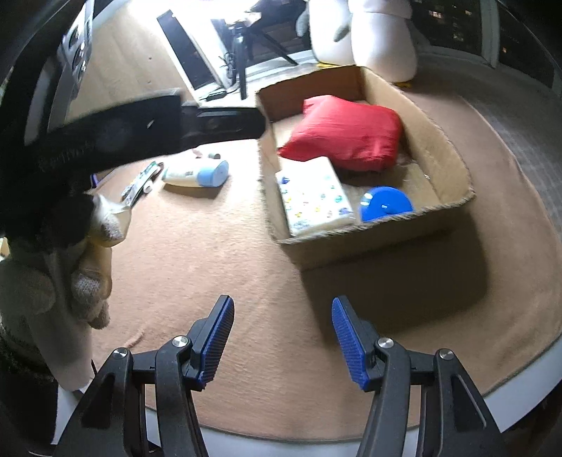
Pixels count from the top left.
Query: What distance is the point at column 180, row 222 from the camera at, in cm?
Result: approx. 27.9 centimetres
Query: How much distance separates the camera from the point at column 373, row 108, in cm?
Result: approx. 19.3 centimetres
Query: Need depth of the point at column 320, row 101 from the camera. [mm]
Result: approx. 220 millimetres
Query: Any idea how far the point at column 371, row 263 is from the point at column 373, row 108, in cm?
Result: approx. 17.2 centimetres
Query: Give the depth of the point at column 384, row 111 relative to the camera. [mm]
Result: approx. 189 millimetres
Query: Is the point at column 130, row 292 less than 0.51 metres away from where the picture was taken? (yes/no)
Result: yes
